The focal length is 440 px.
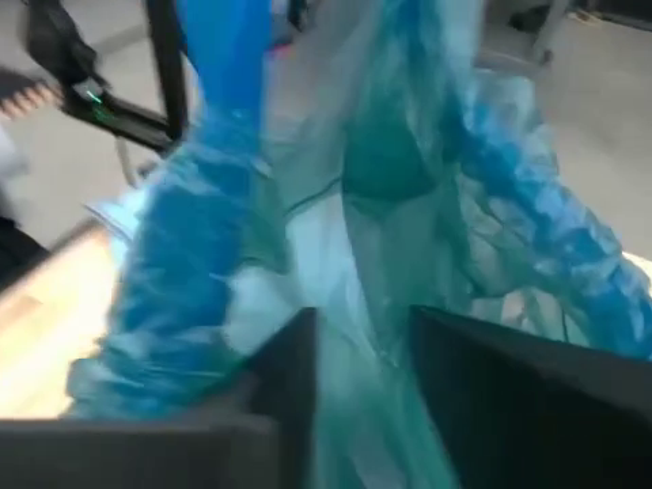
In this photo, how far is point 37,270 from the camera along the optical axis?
0.552m

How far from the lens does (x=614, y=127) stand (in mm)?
2606

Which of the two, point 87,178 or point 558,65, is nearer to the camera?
point 87,178

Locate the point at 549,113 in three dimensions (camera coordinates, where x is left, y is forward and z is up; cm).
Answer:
(-134.6, 265.9, 79.0)

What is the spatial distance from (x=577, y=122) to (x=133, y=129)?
264.6cm

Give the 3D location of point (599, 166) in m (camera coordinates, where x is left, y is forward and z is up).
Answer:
(-1.428, 2.301, 0.408)

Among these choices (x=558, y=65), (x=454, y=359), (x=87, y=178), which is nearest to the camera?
(x=454, y=359)

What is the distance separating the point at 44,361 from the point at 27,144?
1.816m

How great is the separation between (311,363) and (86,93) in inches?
33.39

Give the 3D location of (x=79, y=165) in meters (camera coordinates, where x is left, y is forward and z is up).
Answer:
(1.031, 1.814, 0.332)

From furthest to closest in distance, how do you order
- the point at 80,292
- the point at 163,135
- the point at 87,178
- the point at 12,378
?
the point at 87,178 > the point at 163,135 > the point at 80,292 > the point at 12,378

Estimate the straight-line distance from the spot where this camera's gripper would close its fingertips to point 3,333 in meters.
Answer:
0.540

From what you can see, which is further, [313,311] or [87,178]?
[87,178]

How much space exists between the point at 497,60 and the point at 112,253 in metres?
2.681

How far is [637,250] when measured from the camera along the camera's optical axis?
1.867m

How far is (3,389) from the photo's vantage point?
1.461ft

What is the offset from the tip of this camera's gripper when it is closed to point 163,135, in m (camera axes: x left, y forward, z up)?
(0.291, 0.650, 0.209)

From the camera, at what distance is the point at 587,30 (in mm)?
3719

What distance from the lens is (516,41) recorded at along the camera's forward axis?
274.5 centimetres

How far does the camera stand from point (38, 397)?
0.444 metres

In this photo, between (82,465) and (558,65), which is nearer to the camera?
(82,465)

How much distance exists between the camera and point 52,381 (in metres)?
0.456

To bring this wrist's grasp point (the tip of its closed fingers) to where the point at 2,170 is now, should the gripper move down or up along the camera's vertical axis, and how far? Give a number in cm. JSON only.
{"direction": "up", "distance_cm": 14.8}

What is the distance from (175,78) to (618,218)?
6.843 feet

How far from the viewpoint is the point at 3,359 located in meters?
0.467

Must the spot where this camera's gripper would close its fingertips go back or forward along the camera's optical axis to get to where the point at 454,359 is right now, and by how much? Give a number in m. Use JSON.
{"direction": "back", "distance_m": 0.034}

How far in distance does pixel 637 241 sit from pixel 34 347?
2.206 meters
